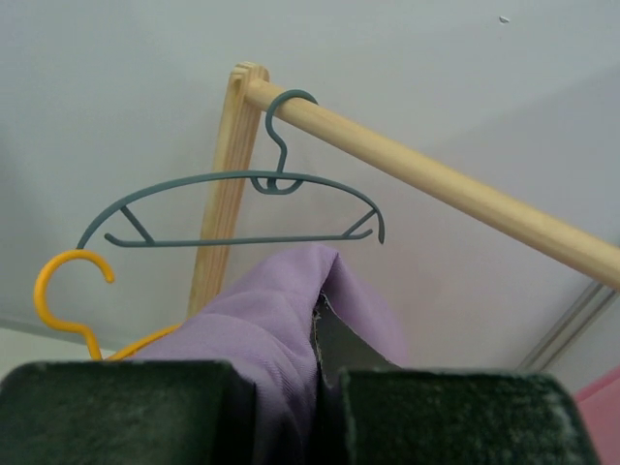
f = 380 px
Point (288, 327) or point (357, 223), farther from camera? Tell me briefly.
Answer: Probably point (357, 223).
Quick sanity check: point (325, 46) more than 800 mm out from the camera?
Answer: no
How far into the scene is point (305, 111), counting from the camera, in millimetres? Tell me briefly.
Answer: Estimated at 361 mm.
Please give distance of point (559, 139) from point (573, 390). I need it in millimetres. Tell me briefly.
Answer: I get 461 mm.
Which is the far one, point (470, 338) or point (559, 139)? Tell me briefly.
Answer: That would be point (470, 338).
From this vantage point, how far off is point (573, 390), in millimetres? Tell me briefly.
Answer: Point (573, 390) sits about 683 mm away.
